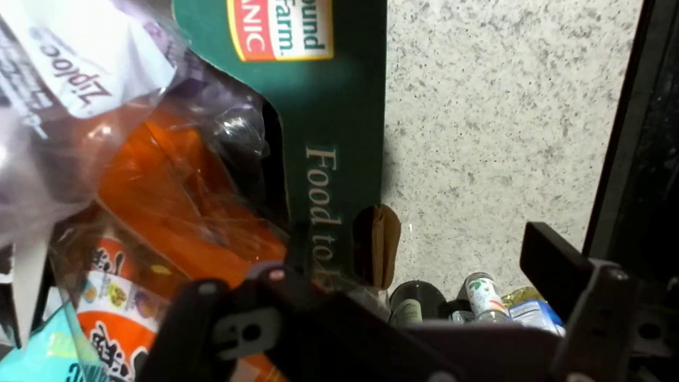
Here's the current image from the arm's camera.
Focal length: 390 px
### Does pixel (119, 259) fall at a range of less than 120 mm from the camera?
No.

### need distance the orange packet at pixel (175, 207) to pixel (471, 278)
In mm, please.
491 mm.

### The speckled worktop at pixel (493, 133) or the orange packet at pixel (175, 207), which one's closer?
The orange packet.

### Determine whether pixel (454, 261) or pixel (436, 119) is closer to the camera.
Pixel (436, 119).

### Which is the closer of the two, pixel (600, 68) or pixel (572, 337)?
Pixel (572, 337).

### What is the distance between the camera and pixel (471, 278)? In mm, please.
607 mm.

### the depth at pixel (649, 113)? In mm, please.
455 mm.

